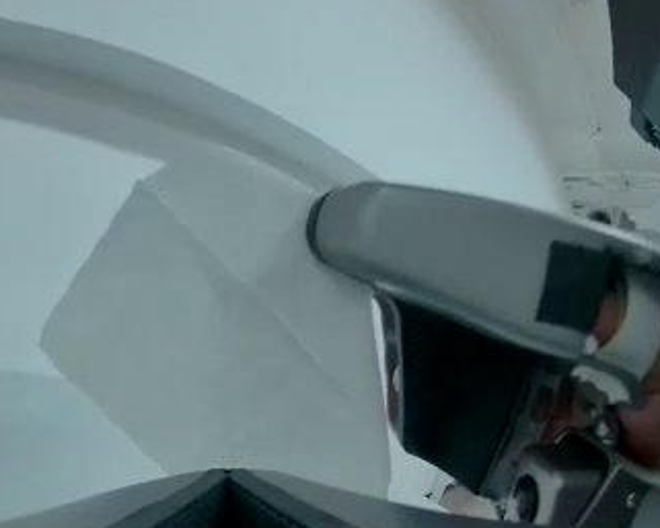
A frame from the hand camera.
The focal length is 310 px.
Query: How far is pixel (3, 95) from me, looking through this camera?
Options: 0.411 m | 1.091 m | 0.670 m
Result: 0.411 m
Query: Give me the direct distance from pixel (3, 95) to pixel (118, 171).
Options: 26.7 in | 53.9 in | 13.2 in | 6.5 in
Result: 13.2 in
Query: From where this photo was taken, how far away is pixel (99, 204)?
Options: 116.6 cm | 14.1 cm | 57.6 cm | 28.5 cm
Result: 57.6 cm
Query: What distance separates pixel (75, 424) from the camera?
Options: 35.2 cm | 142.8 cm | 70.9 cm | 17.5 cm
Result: 35.2 cm
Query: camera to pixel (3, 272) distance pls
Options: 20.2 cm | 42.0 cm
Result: 42.0 cm
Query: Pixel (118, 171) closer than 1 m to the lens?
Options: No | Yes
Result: Yes
